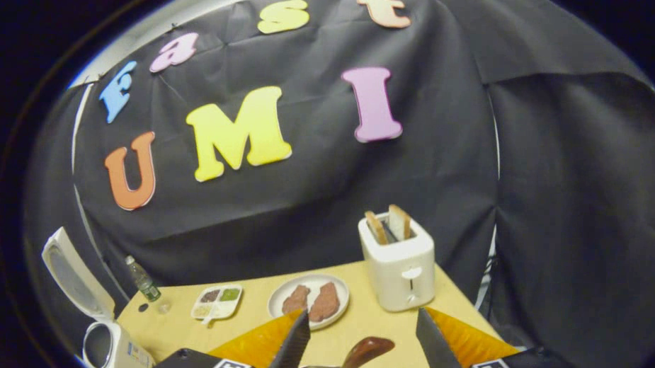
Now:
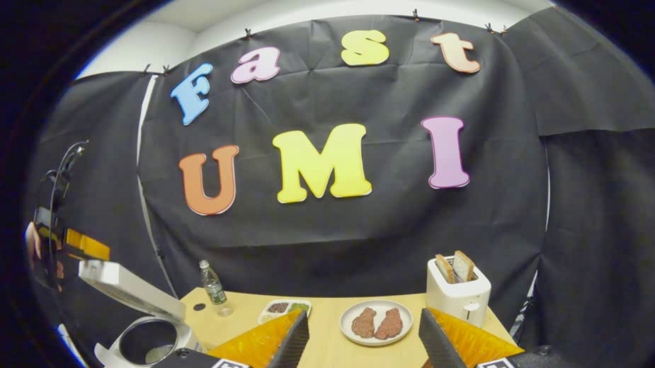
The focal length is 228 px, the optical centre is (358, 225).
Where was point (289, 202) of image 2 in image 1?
[208, 179]
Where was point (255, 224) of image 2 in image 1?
[179, 209]
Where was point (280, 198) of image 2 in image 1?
[198, 176]
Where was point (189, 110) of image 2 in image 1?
[113, 108]
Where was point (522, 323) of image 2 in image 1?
[489, 284]
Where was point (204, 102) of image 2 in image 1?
[125, 97]
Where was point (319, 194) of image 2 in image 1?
[236, 165]
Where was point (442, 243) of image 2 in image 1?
[379, 202]
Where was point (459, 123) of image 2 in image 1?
[385, 73]
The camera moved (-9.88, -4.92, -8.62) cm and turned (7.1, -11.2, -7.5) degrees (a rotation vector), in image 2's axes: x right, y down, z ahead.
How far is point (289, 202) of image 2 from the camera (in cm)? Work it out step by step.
Match in image 1: (208, 179)
Lens distortion: too large to triangulate
Depth: about 83.6 cm
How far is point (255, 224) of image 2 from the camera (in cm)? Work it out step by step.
Match in image 1: (179, 209)
Lens distortion: too large to triangulate
Depth: about 84.0 cm
